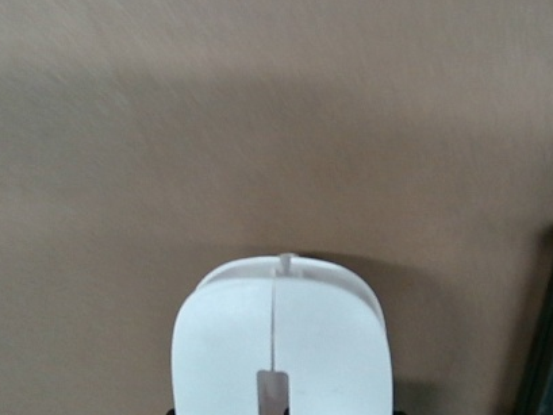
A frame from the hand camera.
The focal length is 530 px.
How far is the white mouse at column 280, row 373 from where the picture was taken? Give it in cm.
~12.9 cm
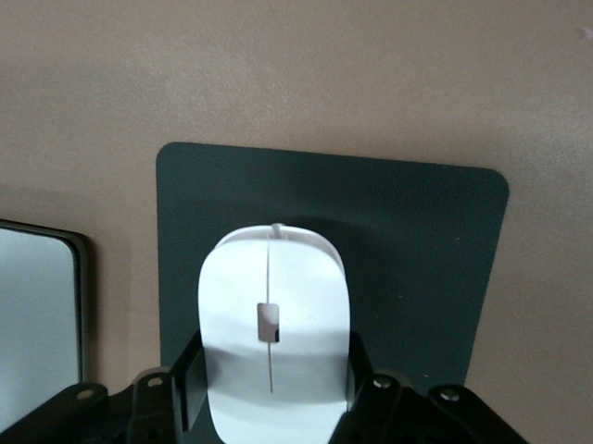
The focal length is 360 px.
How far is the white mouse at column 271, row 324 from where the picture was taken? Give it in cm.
~13.8 cm
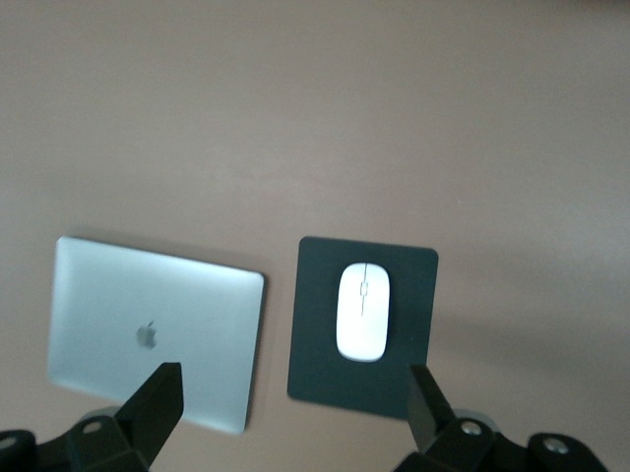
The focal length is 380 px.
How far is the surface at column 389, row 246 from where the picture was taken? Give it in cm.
~44.4 cm
